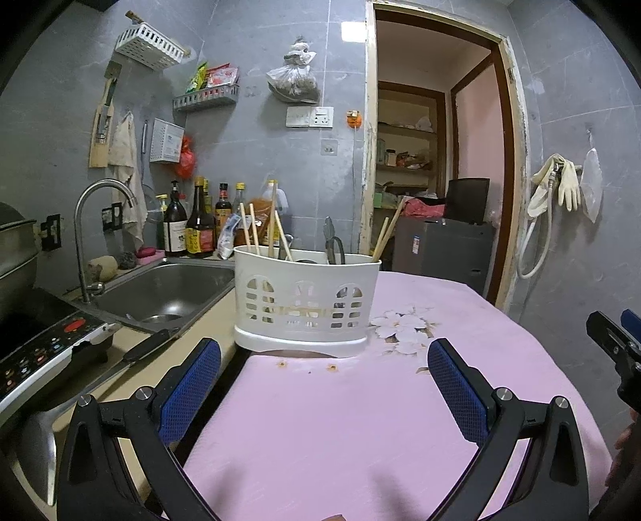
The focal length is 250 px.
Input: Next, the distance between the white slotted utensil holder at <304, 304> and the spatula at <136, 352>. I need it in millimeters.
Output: Around 227mm, point to point.
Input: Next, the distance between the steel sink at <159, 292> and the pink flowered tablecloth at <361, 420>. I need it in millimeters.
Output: Around 695mm, point to point.
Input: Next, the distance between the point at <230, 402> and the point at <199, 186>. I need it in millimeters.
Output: Around 693mm, point to point.
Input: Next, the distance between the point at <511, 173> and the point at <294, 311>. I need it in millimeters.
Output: Around 1158mm, point to point.
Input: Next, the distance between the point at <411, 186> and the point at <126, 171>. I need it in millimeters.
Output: Around 2066mm, point to point.
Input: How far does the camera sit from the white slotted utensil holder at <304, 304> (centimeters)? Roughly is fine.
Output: Somewhere near 29cm.
